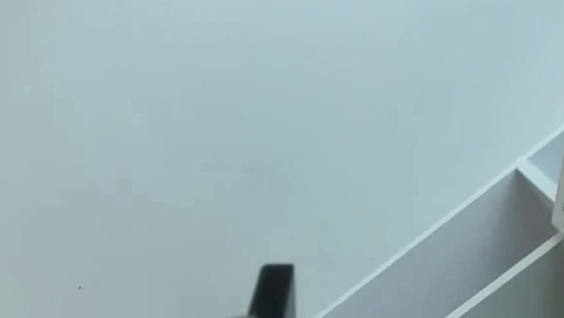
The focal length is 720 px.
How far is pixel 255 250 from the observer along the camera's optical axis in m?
0.612

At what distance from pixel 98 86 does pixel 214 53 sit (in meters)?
0.093

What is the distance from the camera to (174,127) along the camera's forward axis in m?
0.581

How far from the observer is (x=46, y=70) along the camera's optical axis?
22.37 inches

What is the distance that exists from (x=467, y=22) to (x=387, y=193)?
6.04 inches

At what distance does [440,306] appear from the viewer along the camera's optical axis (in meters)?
0.560

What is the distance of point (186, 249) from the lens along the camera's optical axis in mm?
612

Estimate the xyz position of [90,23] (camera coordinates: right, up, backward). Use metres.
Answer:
(-0.141, 0.100, -0.557)

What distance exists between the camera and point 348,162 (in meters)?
0.590

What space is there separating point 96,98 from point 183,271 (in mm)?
160

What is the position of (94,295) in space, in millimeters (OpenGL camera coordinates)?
(-158, -116, -623)

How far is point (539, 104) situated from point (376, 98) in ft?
0.442

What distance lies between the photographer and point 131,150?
0.587 meters

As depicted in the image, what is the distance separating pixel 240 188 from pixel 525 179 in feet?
0.750

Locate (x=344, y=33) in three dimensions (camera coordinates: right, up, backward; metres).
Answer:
(0.049, 0.097, -0.560)

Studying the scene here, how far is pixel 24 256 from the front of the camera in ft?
2.013

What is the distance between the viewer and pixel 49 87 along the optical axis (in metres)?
0.572

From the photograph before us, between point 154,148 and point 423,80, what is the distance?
222mm
